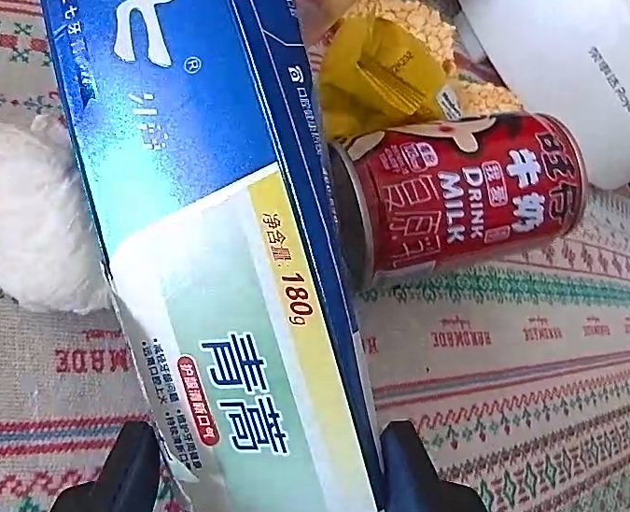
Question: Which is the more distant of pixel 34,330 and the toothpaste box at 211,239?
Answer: Pixel 34,330

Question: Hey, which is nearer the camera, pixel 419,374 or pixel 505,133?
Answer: Pixel 505,133

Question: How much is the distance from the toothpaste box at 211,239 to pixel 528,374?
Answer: 20cm

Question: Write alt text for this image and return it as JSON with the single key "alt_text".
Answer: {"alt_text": "Close-up of a gripper at a box marked 180g, with a red milk drink can and other items on a patterned cloth."}

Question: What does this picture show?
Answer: A blue and pale green box with Chinese text is between two dark gripper fingers, above a patterned cloth with a red drink can, a yellow packet and some white items on it.

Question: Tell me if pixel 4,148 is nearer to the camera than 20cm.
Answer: Yes

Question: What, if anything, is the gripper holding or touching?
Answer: It appears to be holding a blue and pale green box with Chinese text.

